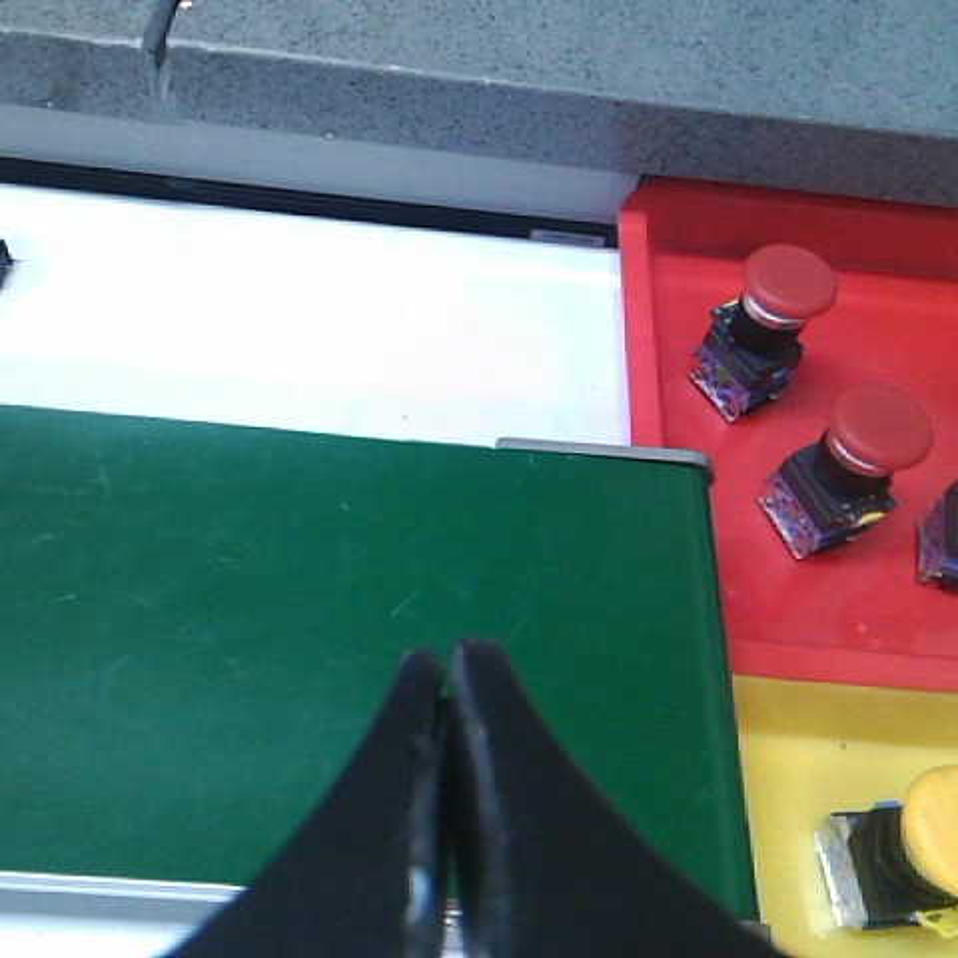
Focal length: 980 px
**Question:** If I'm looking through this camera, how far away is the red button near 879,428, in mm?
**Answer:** 356 mm

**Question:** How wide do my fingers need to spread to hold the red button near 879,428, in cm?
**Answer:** 3.5 cm

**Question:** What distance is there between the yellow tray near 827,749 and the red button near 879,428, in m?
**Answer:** 0.121 m

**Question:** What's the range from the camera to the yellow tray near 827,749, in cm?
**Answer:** 36.8 cm

